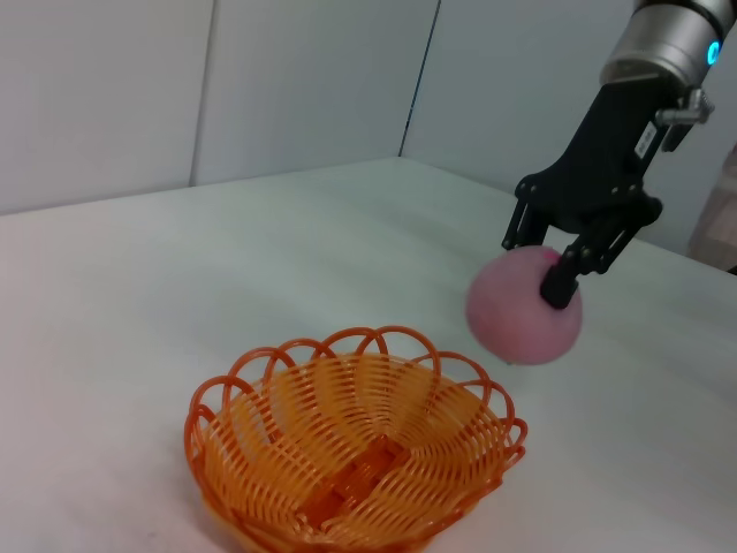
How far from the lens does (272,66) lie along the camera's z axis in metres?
0.625

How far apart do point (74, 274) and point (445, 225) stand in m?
0.365

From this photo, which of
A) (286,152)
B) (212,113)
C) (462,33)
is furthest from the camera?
(462,33)

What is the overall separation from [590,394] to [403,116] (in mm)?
513

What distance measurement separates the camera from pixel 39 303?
387mm

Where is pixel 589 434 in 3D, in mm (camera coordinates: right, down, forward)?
(126, 86, 390)

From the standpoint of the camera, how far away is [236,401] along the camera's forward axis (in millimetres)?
290

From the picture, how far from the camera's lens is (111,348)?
1.190 ft

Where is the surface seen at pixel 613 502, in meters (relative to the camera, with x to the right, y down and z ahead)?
(0.121, 0.107, 0.340)

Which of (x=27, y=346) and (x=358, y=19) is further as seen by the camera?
(x=358, y=19)

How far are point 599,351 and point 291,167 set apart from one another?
0.365 m

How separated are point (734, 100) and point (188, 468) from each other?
67.4cm

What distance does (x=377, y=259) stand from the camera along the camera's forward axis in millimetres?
556

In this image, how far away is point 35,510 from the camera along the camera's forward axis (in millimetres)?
258

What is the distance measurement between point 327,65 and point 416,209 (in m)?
0.166

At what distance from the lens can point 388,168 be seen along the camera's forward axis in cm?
83.0

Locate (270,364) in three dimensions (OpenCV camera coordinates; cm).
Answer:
(-4.0, 3.8, 31.1)

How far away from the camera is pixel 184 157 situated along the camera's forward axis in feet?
1.925

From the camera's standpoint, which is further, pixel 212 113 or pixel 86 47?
pixel 212 113

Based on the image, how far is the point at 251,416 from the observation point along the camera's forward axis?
29.5 cm

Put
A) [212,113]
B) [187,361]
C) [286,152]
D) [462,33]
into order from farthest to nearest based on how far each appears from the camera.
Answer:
[462,33], [286,152], [212,113], [187,361]

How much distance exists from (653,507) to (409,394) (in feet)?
0.424
